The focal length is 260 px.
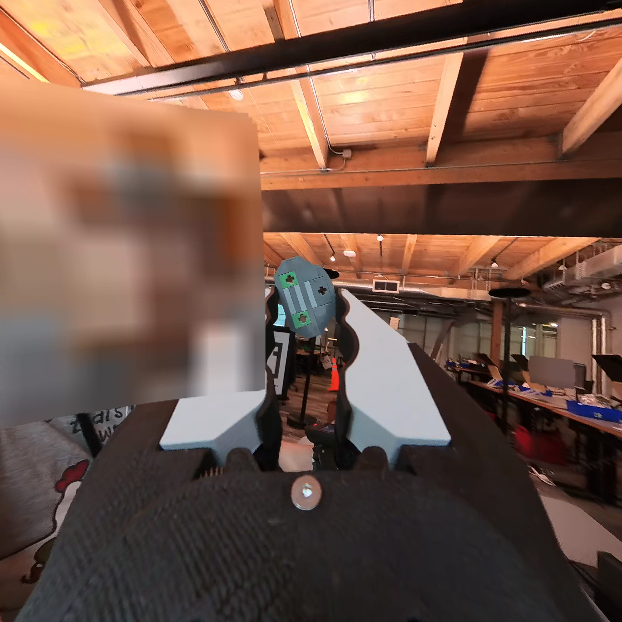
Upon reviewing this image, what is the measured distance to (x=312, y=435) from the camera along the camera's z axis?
0.484 m

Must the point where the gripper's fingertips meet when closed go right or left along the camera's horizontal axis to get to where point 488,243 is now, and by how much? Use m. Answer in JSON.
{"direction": "right", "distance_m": 2.995}

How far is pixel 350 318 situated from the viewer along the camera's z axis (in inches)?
4.18

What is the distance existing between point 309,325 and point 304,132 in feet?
11.836

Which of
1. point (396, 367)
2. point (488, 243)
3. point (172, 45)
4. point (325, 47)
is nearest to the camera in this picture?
point (396, 367)

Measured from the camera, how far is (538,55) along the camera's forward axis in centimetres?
202.3

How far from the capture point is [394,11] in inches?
74.27

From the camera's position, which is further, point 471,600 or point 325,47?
point 325,47

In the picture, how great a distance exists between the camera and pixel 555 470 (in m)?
2.821

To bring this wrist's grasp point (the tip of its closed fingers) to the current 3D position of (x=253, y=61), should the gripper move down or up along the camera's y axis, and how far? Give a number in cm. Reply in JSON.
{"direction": "up", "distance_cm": 185.1}

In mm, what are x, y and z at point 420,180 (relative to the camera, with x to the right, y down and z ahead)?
(1263, -1498, 3005)

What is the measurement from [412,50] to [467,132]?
1205mm

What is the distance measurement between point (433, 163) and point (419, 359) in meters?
3.535

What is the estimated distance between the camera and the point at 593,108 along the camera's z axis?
2215 millimetres

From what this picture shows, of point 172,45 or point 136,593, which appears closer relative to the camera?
point 136,593

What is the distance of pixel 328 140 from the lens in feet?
10.347

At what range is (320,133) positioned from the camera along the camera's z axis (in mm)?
2902

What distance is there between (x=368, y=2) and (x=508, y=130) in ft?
6.102

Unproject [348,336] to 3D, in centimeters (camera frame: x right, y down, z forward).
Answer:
(1.5, 1.0, 10.2)

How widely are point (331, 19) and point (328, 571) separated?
297.8 centimetres

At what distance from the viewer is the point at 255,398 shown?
0.240 feet

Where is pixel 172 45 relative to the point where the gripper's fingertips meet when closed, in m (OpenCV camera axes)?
(-1.228, -2.346, 2.168)

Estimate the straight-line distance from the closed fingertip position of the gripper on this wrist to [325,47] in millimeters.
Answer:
2426

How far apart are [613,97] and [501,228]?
1164 millimetres

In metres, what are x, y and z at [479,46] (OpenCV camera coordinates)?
(1.057, -1.662, 1.639)

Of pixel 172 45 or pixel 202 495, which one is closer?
pixel 202 495

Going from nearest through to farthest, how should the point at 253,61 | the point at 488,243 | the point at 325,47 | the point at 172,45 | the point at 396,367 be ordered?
the point at 396,367, the point at 325,47, the point at 253,61, the point at 172,45, the point at 488,243
